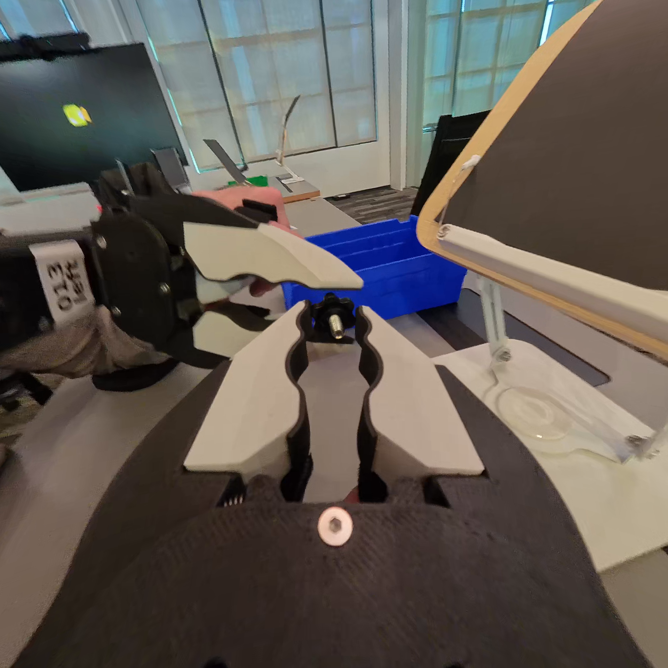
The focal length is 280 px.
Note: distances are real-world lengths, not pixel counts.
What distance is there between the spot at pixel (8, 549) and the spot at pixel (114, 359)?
19.0 cm.
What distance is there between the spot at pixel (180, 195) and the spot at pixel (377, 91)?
561.9 cm.
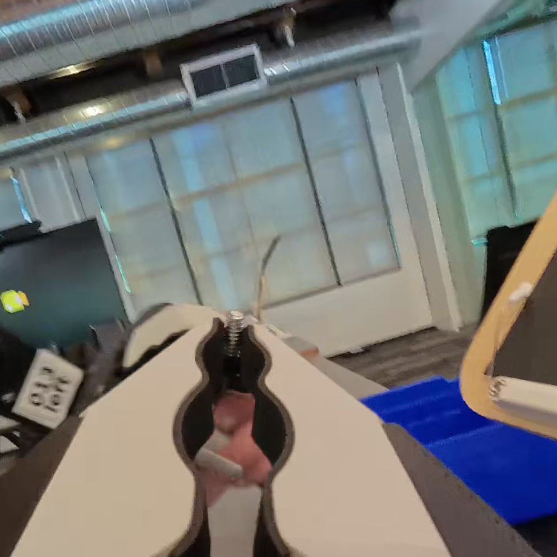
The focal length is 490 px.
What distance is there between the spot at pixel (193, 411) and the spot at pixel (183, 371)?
1.2 cm.
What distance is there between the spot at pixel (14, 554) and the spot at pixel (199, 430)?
4.4 cm.
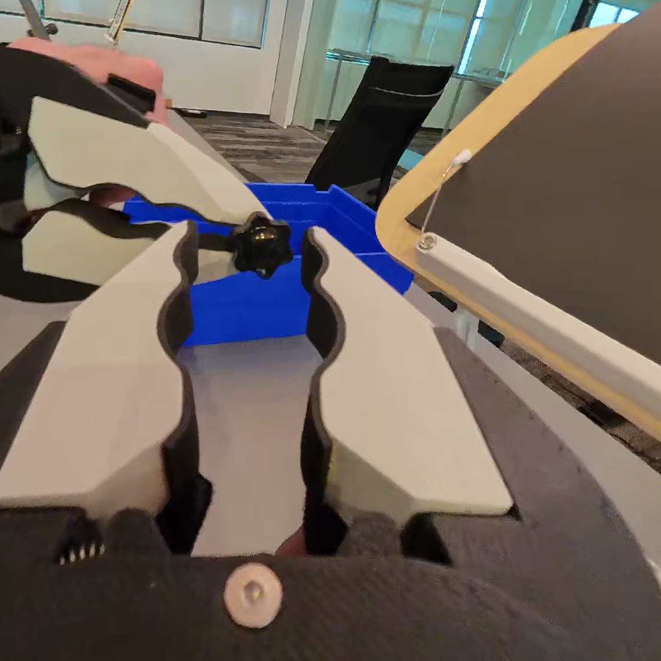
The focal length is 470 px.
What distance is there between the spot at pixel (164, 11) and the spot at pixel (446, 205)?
518.7 cm.
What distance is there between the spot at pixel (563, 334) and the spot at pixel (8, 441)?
23.9 cm.
